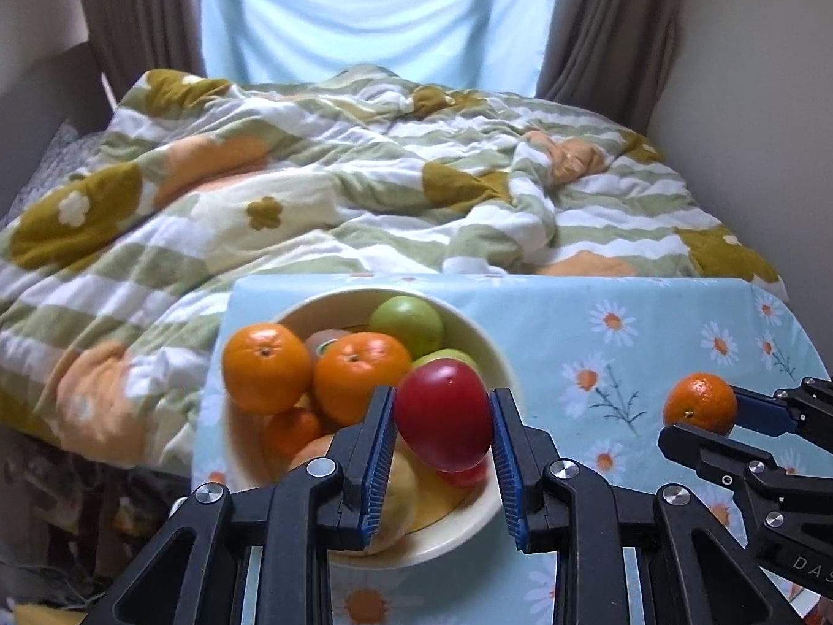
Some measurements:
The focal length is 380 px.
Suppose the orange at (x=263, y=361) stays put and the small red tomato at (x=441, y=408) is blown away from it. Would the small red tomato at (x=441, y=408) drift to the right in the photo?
yes
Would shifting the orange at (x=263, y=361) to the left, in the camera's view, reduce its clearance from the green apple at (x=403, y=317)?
no
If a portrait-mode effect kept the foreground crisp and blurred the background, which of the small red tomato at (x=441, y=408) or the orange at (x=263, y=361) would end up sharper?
the small red tomato
